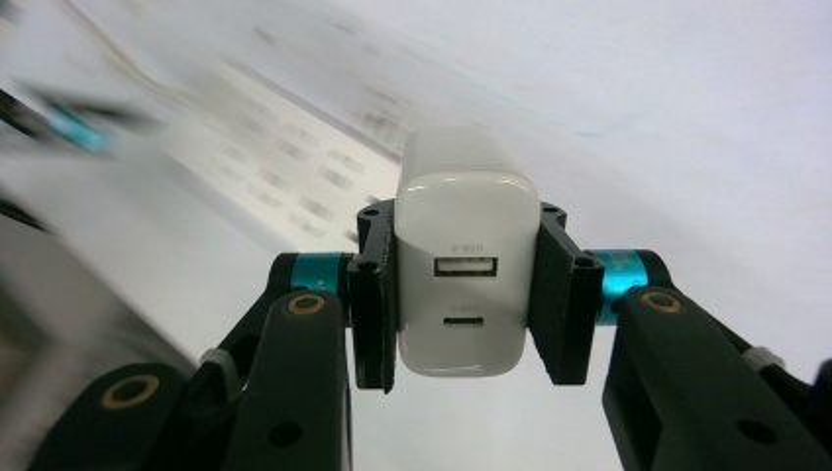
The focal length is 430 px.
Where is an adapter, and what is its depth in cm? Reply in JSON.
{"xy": [466, 220], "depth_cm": 9.4}
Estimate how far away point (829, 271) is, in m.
0.238
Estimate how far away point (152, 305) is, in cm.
36.3
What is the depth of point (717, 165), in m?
0.261
